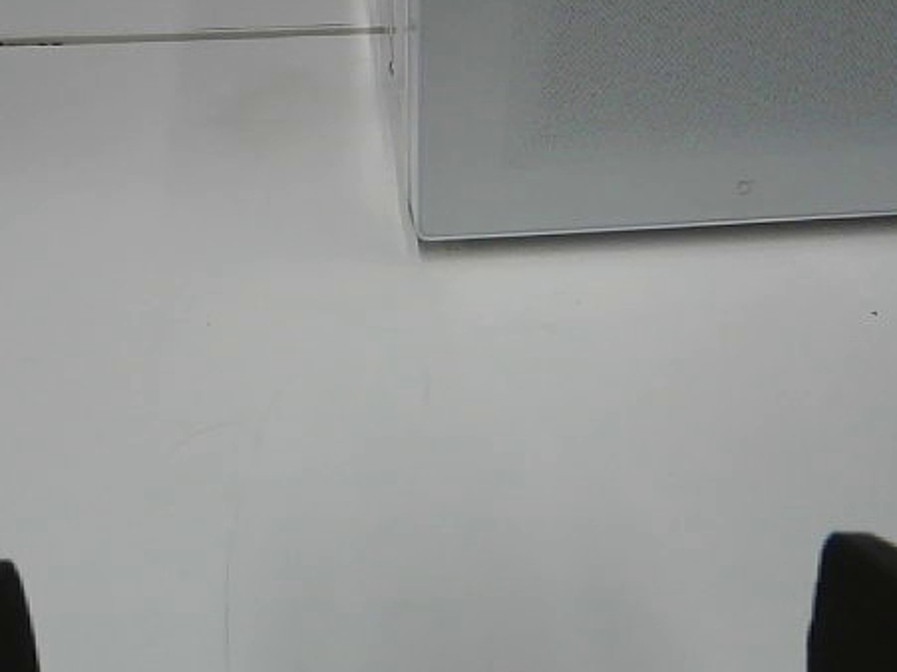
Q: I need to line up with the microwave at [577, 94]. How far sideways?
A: Right: 7.8 cm
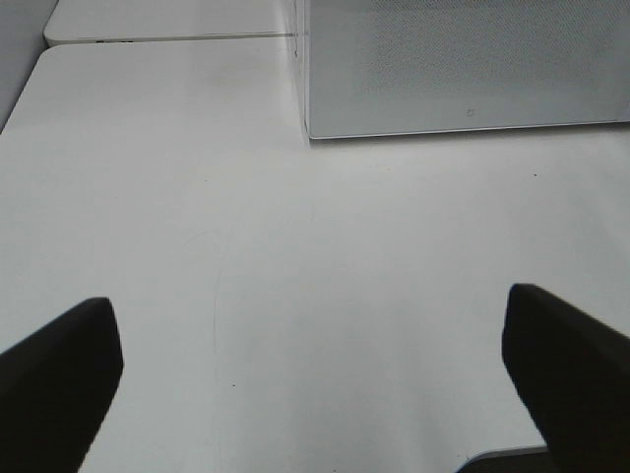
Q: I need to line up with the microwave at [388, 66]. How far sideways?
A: Right: 7.8 cm
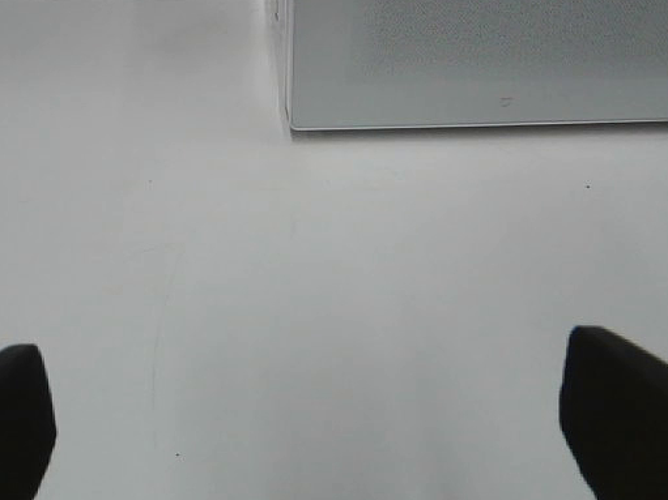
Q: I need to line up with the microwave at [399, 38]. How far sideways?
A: Right: 7.1 cm
